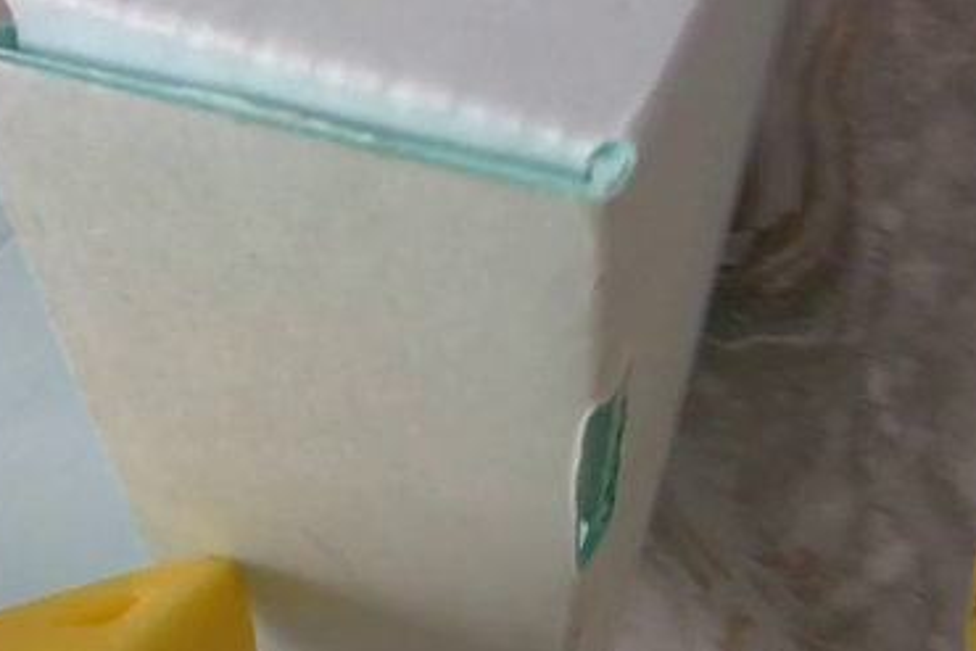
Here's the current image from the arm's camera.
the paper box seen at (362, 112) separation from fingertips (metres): 0.058
